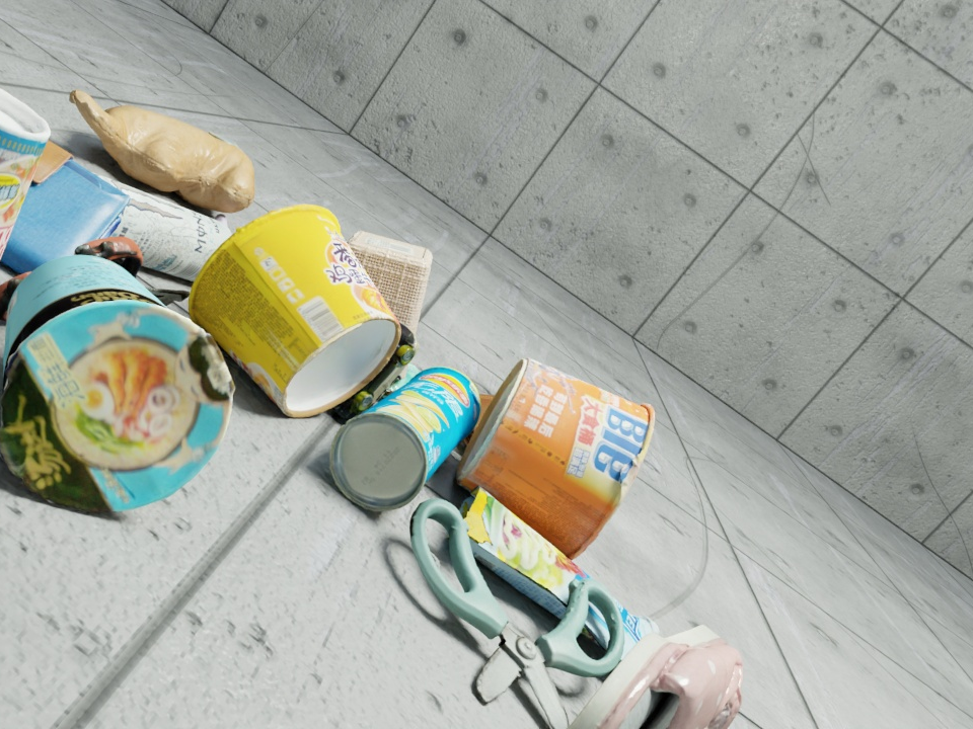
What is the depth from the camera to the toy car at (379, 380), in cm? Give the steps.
Edges: (413, 334), (340, 422)
Physical size parallel to the image plane ≈ 9.3 cm
Apparent size = √((413 − 340)² + (422 − 334)²) = 114 px
Focal length ≈ 930 px
Distance = focal length × physical size ÷ apparent size = 930 × 9.3 ÷ 114 = 75.9 cm
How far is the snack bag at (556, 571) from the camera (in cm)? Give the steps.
Edges: (461, 504), (638, 642)
Physical size parallel to the image plane ≈ 16.5 cm
Apparent size = √((638 − 461)² + (642 − 504)²) = 224 px
Distance = focal length × physical size ÷ apparent size = 930 × 16.5 ÷ 224 = 68.5 cm
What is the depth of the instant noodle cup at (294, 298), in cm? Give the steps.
Edges: (231, 235), (372, 380)
Physical size parallel to the image plane ≈ 15.3 cm
Apparent size = √((372 − 231)² + (380 − 235)²) = 202 px
Distance = focal length × physical size ÷ apparent size = 930 × 15.3 ÷ 202 = 70.4 cm
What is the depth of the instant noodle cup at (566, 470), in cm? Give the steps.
Edges: (648, 405), (553, 545)
Physical size parallel to the image plane ≈ 14.0 cm
Apparent size = √((648 − 553)² + (545 − 405)²) = 169 px
Distance = focal length × physical size ÷ apparent size = 930 × 14.0 ÷ 169 = 77.0 cm
